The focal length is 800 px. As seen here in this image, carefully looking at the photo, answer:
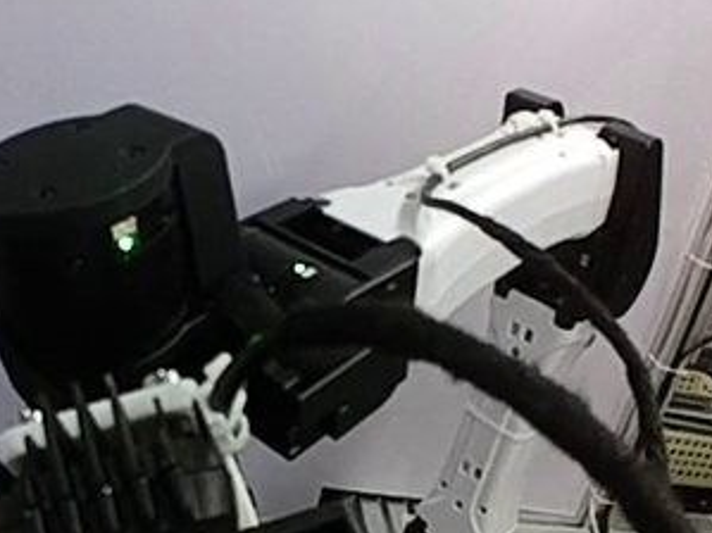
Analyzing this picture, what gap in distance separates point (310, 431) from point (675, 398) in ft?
3.077

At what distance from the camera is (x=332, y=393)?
25.3 centimetres

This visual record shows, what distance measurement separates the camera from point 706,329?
0.770 m

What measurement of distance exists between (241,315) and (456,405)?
1.945 ft

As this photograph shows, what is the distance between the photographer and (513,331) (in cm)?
49.5

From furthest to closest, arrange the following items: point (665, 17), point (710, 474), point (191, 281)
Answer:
point (710, 474) > point (665, 17) > point (191, 281)

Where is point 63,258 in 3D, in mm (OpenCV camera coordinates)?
(-69, -3, 181)

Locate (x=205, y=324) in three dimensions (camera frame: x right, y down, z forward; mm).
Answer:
(-44, 17, 230)

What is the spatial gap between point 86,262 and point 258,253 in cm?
10.5

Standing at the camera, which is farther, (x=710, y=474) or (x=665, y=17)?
(x=710, y=474)

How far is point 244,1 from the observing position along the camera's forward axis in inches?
24.33

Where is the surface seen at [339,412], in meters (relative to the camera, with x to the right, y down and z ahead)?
(-0.005, 0.048, 0.261)

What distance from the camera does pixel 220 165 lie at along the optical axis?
219 millimetres

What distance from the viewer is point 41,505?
0.105 metres

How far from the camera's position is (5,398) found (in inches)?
27.75

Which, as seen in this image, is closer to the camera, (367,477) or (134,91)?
(134,91)

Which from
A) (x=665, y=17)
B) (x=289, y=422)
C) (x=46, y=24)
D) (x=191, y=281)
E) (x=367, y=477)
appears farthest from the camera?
(x=367, y=477)

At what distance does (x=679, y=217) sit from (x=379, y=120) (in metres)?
0.307

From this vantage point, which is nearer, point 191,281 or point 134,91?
point 191,281

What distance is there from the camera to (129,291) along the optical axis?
19.5 cm

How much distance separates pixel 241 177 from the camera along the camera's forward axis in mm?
670

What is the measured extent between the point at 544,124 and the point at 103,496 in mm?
349

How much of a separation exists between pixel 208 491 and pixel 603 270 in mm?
377
